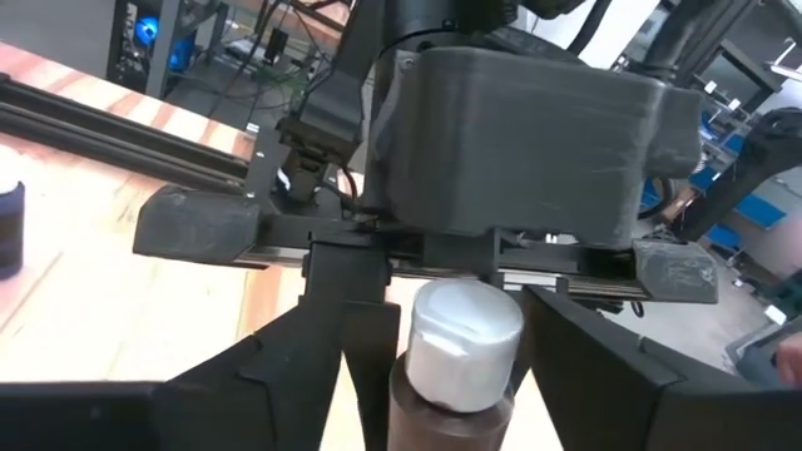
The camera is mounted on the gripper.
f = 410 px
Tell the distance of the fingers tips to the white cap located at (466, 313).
Around 1.7 cm to the white cap located at (466, 313).
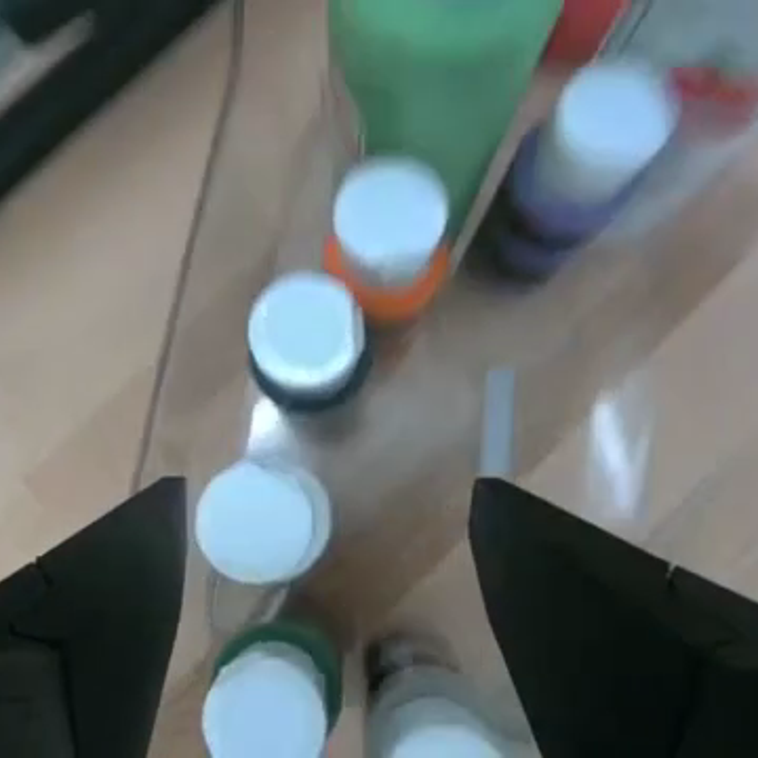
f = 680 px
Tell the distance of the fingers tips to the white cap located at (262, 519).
Around 4.8 cm to the white cap located at (262, 519).
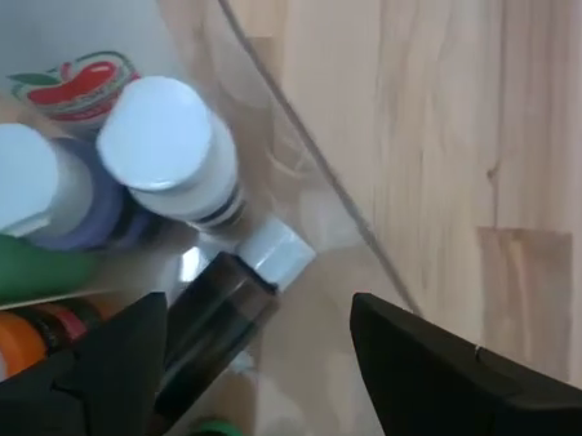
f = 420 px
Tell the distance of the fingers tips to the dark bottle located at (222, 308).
Around 4.8 cm to the dark bottle located at (222, 308).
